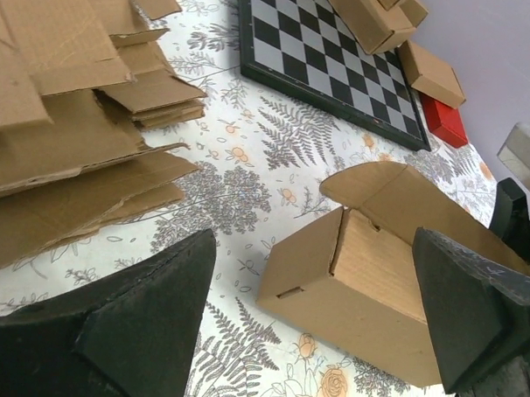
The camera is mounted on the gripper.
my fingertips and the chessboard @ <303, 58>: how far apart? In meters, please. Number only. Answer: 0.347
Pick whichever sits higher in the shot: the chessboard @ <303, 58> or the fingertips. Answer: the chessboard @ <303, 58>
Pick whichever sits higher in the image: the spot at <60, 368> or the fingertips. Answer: the fingertips
